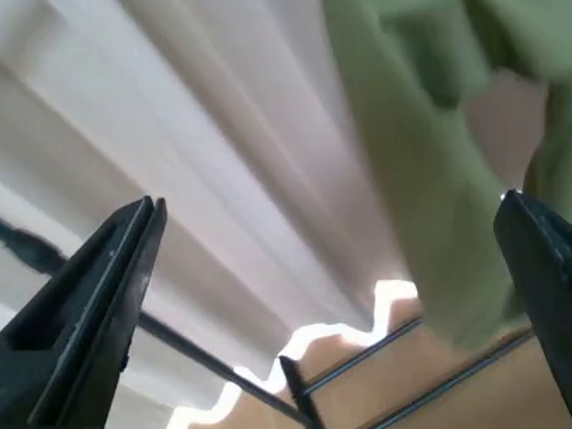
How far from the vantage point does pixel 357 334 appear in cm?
116.5

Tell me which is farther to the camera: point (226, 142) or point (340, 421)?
point (340, 421)

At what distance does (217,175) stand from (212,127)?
89 millimetres

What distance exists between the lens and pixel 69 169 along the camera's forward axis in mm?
663

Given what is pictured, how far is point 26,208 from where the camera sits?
62.2cm

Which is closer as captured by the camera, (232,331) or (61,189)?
(61,189)

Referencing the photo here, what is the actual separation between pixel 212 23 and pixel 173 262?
1.416 feet

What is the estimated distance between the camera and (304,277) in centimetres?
91.8

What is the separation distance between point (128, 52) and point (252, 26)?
177 mm

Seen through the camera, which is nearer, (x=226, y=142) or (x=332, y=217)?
(x=226, y=142)

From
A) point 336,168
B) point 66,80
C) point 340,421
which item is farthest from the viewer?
point 340,421

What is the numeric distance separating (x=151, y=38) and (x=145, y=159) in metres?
0.232

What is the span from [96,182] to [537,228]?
674 millimetres

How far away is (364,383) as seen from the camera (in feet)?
3.570

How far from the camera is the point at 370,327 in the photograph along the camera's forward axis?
43.80 inches

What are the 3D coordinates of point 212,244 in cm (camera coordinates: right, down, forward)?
(-14.1, 5.6, 89.6)

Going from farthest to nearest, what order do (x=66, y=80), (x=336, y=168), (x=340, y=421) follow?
1. (x=340, y=421)
2. (x=336, y=168)
3. (x=66, y=80)

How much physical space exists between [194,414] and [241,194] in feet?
2.606

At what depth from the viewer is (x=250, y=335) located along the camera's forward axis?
1.085 meters

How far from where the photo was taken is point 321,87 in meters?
0.703

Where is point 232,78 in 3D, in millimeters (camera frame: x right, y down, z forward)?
(-76, -195, 663)

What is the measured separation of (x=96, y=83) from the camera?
61.0 centimetres

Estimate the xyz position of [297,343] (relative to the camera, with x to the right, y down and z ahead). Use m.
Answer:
(0.030, 0.344, 1.220)
